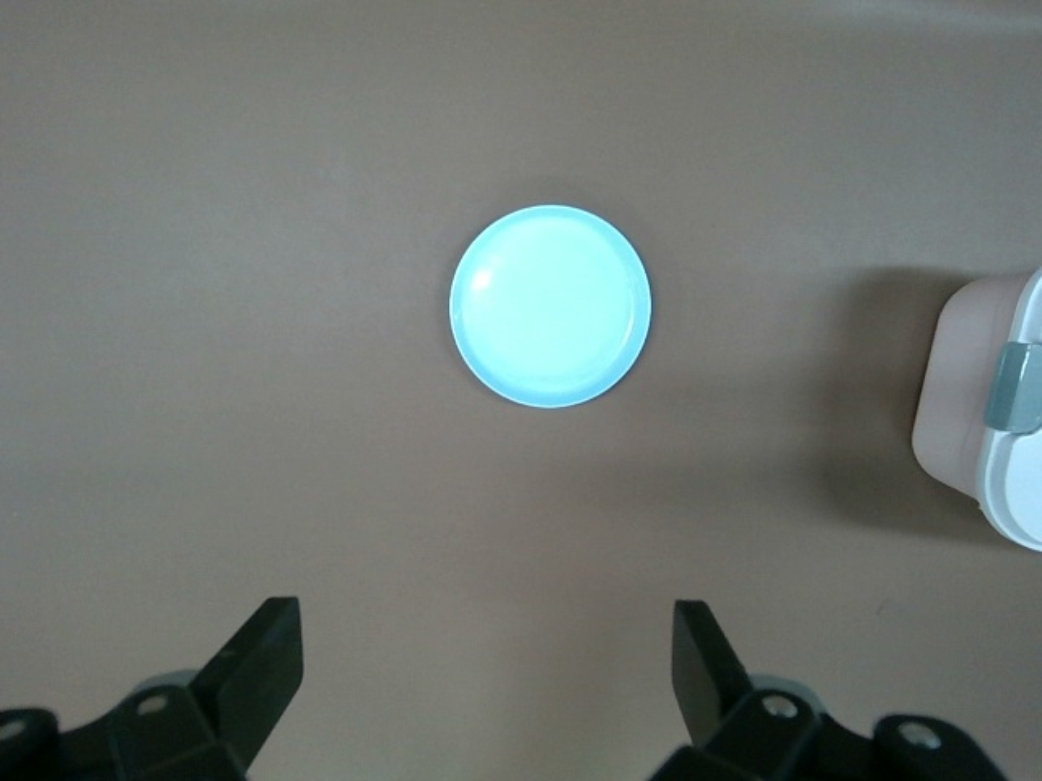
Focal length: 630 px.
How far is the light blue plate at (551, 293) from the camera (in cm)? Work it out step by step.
Actual size ~ 18.6 cm
Edge pixels: (478, 377), (621, 234)
Size in the image = sqrt((621 - 478)**2 + (377 - 234)**2) = 202 px
Depth = focal length * actual size / size in the image = 630 * 18.6 / 202 = 58.0 cm
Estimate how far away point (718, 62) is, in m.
0.572
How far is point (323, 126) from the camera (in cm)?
58.1
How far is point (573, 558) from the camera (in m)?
0.633
